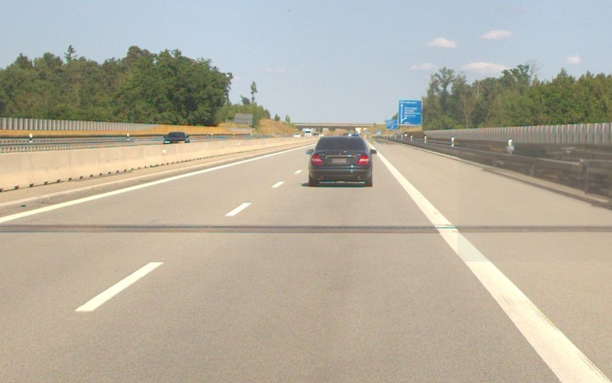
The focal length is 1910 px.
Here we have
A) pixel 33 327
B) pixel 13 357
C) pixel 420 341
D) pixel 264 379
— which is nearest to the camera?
pixel 264 379

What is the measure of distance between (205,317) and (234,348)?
214 cm

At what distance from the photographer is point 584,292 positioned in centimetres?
1802

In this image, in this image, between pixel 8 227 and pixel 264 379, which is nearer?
pixel 264 379

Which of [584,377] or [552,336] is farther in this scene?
[552,336]

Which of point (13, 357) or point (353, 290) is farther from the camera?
point (353, 290)

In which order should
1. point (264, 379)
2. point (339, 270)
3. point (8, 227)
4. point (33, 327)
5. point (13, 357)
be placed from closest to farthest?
point (264, 379) → point (13, 357) → point (33, 327) → point (339, 270) → point (8, 227)

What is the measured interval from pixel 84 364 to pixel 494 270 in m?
8.91

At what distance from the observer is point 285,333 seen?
14.5 metres

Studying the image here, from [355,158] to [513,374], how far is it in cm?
3834

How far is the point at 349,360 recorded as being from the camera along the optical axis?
1268cm

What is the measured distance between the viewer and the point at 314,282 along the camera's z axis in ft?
62.8

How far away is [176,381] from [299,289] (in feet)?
21.6

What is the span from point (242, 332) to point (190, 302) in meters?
2.59

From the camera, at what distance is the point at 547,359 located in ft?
42.3

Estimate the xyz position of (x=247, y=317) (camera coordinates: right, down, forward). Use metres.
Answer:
(-0.48, 1.02, 15.66)

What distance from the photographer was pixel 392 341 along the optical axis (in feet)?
45.8

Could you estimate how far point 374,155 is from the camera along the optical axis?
165 feet

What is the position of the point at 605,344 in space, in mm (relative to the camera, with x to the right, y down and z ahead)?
(2155, 1098, 13753)

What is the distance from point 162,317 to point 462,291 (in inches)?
144

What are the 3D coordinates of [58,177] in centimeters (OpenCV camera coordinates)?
(-606, -34, 4723)

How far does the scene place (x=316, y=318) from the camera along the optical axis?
616 inches

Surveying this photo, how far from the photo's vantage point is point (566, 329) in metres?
14.7
